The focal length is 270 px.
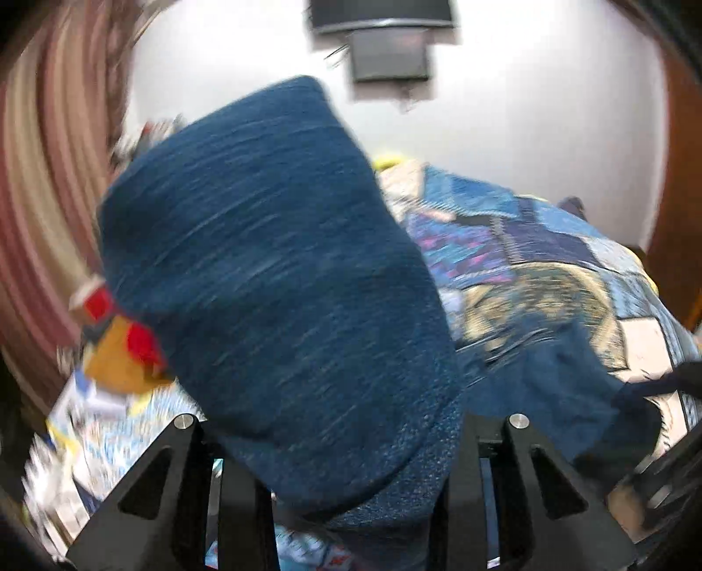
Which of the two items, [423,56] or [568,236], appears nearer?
[568,236]

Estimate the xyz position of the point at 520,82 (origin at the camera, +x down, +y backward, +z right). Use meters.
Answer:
(-1.062, -0.919, 0.897)

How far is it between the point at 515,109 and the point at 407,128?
630mm

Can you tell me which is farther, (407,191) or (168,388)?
(407,191)

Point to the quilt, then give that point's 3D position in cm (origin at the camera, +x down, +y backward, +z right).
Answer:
(548, 263), at (-3.0, -33.8, 30.6)

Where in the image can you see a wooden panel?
(676, 219)

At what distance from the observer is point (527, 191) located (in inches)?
50.35

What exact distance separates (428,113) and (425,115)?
0.069 feet

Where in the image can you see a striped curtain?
(44, 175)

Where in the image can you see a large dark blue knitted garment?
(272, 263)

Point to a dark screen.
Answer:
(381, 26)

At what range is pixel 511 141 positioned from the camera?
1135mm

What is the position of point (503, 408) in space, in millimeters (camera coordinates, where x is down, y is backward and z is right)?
(125, -217, 152)

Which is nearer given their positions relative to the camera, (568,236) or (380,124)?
(568,236)

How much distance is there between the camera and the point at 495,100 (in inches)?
40.29

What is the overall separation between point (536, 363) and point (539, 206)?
54.1cm

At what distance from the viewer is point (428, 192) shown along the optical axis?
623 mm

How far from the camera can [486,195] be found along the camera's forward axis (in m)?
0.618

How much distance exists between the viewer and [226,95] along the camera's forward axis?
1.154 metres

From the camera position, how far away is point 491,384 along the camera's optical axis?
241 mm

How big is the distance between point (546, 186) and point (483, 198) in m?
1.096

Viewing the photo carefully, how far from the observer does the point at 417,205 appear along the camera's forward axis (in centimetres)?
60.1
